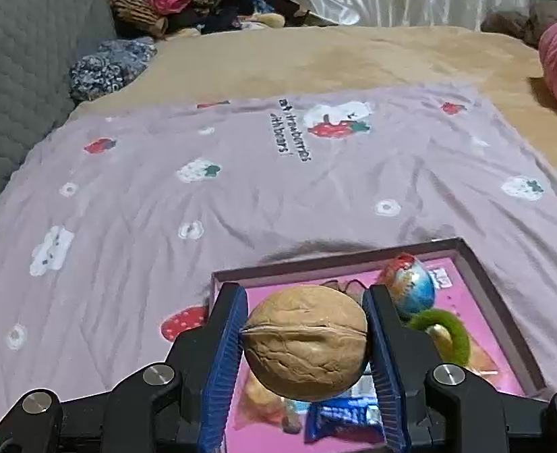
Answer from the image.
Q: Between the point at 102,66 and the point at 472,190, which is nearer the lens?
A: The point at 472,190.
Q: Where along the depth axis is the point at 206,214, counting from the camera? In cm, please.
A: ~58.8 centimeters.
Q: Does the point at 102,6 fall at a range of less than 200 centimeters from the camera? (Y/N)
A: Y.
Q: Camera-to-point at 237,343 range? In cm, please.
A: ~11.0 centimeters.
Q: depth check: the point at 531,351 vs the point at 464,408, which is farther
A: The point at 531,351.
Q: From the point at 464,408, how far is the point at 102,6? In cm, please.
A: ~171.0 centimeters.
